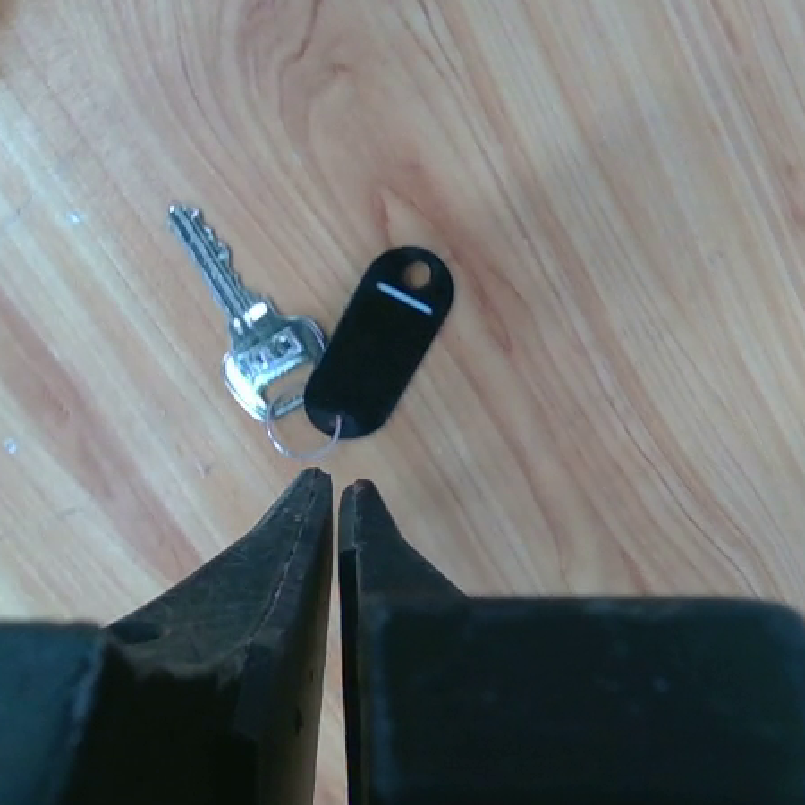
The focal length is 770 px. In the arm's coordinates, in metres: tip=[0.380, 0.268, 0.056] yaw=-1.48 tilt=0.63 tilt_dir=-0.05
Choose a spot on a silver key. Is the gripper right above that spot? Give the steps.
Silver key: pixel (276, 342)
Going straight down, the gripper lands at: (327, 433)
Offset right in the picture ≈ -0.012 m
Offset up in the picture ≈ 0.022 m
Picture right, in the arm's axes = (cos(yaw), sin(yaw)) = (cos(-1.48), sin(-1.48)) = (0.091, -0.996)
Picture up, in the arm's axes = (-sin(yaw), cos(yaw)) = (0.996, 0.091)
Move = offset right × picture right + offset up × picture up = -0.012 × (0.091, -0.996) + 0.022 × (0.996, 0.091) = (0.021, 0.014) m
Target = tip + move = (0.380, 0.268) + (0.021, 0.014) = (0.401, 0.282) m
Length of the move = √(0.021² + 0.014²) = 0.025 m
Lined up (within 0.02 m)? 0.025 ≥ 0.02, so no
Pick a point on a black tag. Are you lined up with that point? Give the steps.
Black tag: pixel (403, 297)
Going straight down, the gripper lands at: (327, 433)
Offset right in the picture ≈ 0.018 m
Offset up in the picture ≈ 0.032 m
Picture right, in the arm's axes = (cos(yaw), sin(yaw)) = (cos(-1.48), sin(-1.48)) = (0.091, -0.996)
Picture up, in the arm's axes = (-sin(yaw), cos(yaw)) = (0.996, 0.091)
Move = offset right × picture right + offset up × picture up = 0.018 × (0.091, -0.996) + 0.032 × (0.996, 0.091) = (0.034, -0.015) m
Target = tip + move = (0.380, 0.268) + (0.034, -0.015) = (0.414, 0.253) m
Length of the move = √(0.034² + (-0.015)²) = 0.037 m
Lined up (within 0.02 m)? 0.037 ≥ 0.02, so no
